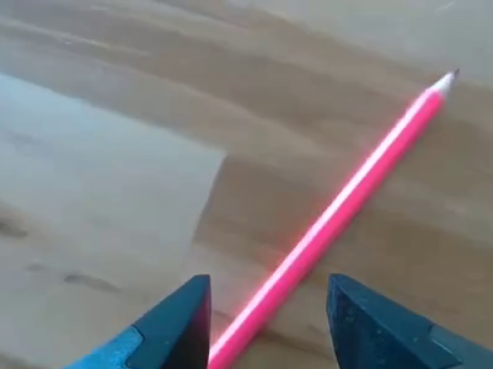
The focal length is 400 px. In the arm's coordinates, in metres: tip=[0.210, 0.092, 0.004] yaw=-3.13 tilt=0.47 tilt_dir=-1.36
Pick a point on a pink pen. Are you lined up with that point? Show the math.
Pink pen: at (333, 219)
Where the gripper would land: (275, 285)
Offset right in the image: about 0.019 m
Offset up in the image: about 0.022 m
Image right, in the arm's axes = (cos(yaw), sin(yaw)) = (cos(-3.13), sin(-3.13)) = (-1.000, -0.012)
Image up, in the arm's axes = (-sin(yaw), cos(yaw)) = (0.012, -1.000)
Move = offset right * image right + offset up * image up = 0.019 * (-1.000, -0.012) + 0.022 * (0.012, -1.000) = (-0.019, -0.022) m
Target = tip + move = (0.210, 0.092) + (-0.019, -0.022) = (0.191, 0.070) m
Length of the move = sqrt((-0.019)^2 + (-0.022)^2) = 0.029 m
Lined up (within 0.02 m)? 0.029 >= 0.02, so no
